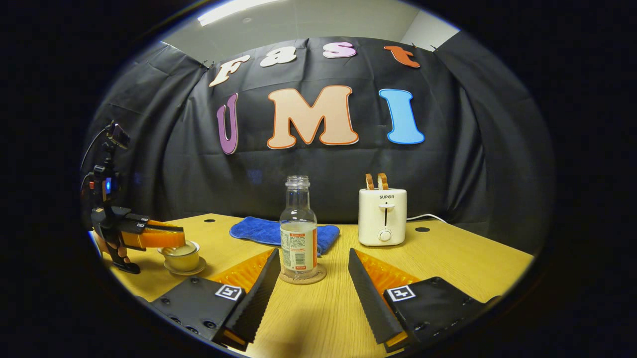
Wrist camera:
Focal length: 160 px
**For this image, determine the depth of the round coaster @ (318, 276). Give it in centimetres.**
The round coaster @ (318, 276) sits 24.5 cm from the camera.

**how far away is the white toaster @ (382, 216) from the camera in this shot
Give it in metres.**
The z-distance from the camera to the white toaster @ (382, 216) is 0.365 m.

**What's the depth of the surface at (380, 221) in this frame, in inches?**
The surface at (380, 221) appears at a camera distance of 14.4 in.

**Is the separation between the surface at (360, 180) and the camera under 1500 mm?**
Yes.

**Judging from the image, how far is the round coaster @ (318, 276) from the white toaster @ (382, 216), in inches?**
The direct distance between the round coaster @ (318, 276) and the white toaster @ (382, 216) works out to 8.8 in.

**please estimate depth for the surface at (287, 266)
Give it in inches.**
The distance from the camera to the surface at (287, 266) is 9.3 in.

